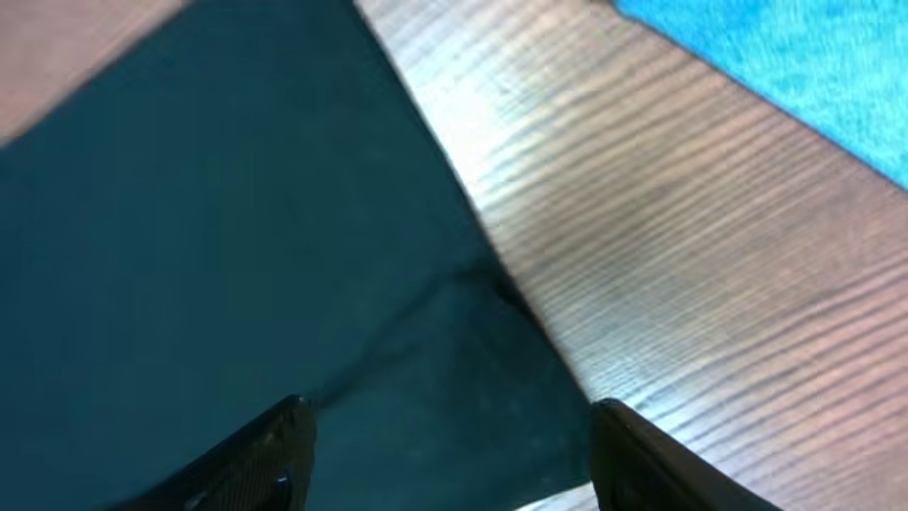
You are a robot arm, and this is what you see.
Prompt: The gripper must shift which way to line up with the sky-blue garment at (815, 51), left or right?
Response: right

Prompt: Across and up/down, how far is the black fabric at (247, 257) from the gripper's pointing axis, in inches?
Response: left by 4.7 in, then down by 1.7 in

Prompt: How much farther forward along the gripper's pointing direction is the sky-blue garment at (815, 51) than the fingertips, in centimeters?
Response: 16.4 cm

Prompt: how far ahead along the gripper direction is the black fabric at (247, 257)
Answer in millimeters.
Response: 173 mm

